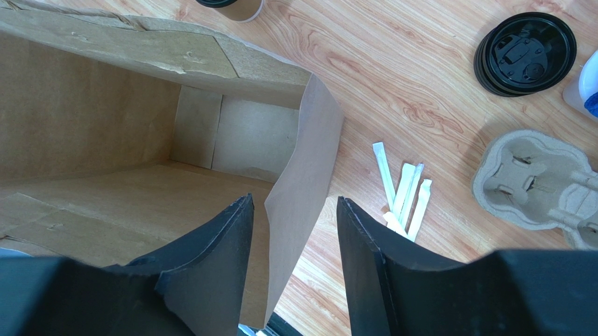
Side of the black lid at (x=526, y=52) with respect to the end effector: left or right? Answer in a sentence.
Aligning the TCP with the black lid at (x=526, y=52) requires a shift to the right.

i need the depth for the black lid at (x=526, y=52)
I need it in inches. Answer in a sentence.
Looking through the camera, the black lid at (x=526, y=52) is about 13.8 in away.

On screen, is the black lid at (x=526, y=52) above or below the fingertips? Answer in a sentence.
The black lid at (x=526, y=52) appears above the fingertips in the image.

